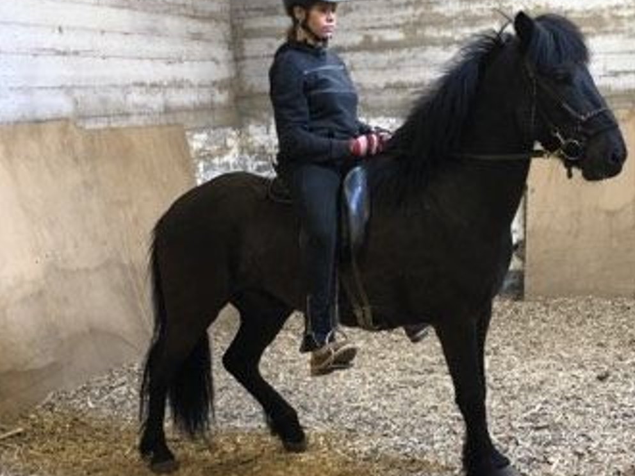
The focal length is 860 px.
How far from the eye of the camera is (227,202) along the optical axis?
11.7ft

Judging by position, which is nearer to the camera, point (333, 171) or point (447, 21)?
point (333, 171)

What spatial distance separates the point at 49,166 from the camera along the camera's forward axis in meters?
5.10

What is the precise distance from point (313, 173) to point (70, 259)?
2347 mm

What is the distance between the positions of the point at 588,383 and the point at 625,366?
0.38m

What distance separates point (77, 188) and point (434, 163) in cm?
277

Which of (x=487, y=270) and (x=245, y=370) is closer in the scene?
(x=487, y=270)

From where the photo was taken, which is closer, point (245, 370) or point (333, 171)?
point (333, 171)

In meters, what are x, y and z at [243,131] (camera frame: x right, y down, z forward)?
(-0.61, -0.90, 7.50)

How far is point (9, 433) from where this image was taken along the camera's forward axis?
163 inches

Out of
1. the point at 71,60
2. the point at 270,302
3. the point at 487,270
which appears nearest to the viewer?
the point at 487,270

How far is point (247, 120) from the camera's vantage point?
750cm

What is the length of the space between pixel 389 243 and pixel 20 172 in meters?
2.55

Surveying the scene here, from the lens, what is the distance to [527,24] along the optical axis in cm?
282

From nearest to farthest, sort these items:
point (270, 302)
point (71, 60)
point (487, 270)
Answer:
1. point (487, 270)
2. point (270, 302)
3. point (71, 60)

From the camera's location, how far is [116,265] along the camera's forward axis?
5371 millimetres

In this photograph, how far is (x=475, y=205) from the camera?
3.05 metres

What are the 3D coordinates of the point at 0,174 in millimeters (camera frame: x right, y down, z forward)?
(-1647, -326, 4730)

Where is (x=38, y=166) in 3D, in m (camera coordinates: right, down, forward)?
(-1.54, -0.39, 5.02)

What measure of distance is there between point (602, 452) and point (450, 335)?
0.95 m

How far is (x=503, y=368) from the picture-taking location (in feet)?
15.6

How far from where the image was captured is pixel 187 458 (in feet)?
12.3

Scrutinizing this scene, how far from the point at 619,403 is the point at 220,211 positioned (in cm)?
211
